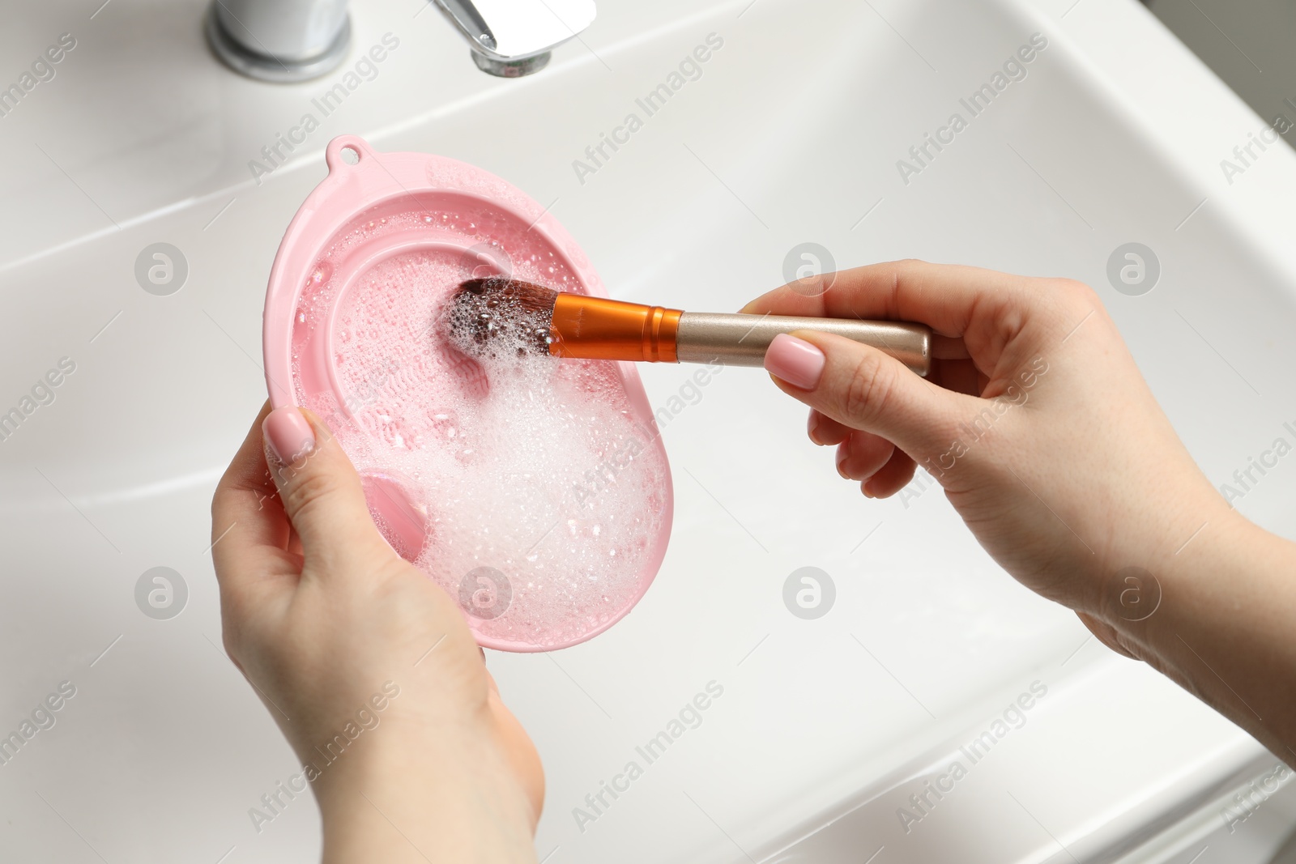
Input: what is distance of the pink silicone cleansing pad located at (458,420) to the camera
Output: 44.4 centimetres
Input: At what distance from the camera does the metallic brush handle located at (764,330) appear?
Output: 40.4 centimetres
Input: What depth would a depth sensor at the camera report for the makeup brush located at (645,326)?
Output: 41.1 centimetres
Input: How long would a straight line from the makeup brush located at (645,326) to the metallic brush handle located at (764,330) be?
Output: 3.6 centimetres
Input: Compute the depth of the orange brush ferrule located at (613,329) in camera coordinates.
Output: 41.6 centimetres
Input: What's the camera depth reading for the spot at pixel (449,317)?
Output: 44.3 centimetres
Input: Tell me how far into the scene the spot at pixel (87,119) sits, measured from the camera.
Output: 44.8 centimetres
Input: Give me the depth of the spot at pixel (395,395).
Output: 43.2 centimetres
